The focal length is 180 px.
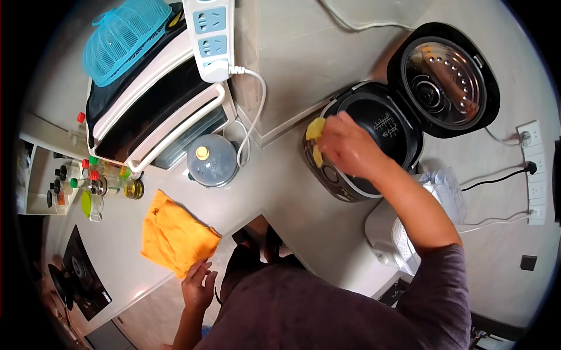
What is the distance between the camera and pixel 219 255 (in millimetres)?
1248

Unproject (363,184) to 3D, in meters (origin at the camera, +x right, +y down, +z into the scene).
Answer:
(0.164, 0.004, 0.383)

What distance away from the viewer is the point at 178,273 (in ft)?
1.526

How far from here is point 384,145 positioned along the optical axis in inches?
26.78

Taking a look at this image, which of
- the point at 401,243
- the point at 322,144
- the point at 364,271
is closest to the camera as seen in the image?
the point at 322,144

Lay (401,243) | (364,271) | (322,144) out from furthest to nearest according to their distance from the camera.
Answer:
(364,271), (401,243), (322,144)

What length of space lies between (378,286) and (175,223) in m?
0.784

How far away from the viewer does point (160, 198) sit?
1.592 ft

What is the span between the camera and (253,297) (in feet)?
0.954

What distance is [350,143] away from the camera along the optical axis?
0.959ft

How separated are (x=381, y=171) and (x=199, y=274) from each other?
474 millimetres

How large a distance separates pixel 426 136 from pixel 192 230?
88.1 centimetres

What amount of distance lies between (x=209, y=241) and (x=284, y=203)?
268mm

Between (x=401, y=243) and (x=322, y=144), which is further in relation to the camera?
(x=401, y=243)

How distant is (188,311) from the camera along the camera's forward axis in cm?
30.2

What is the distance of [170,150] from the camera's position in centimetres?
45.6

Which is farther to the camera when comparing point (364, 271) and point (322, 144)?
point (364, 271)

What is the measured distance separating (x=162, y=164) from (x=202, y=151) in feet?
0.706

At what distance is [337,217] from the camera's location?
1.839ft

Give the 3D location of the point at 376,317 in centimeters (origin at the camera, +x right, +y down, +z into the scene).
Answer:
(12.3, 19.3, 18.2)

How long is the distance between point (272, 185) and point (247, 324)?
0.414 metres

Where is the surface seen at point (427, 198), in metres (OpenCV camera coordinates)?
(0.249, 0.029, 0.259)
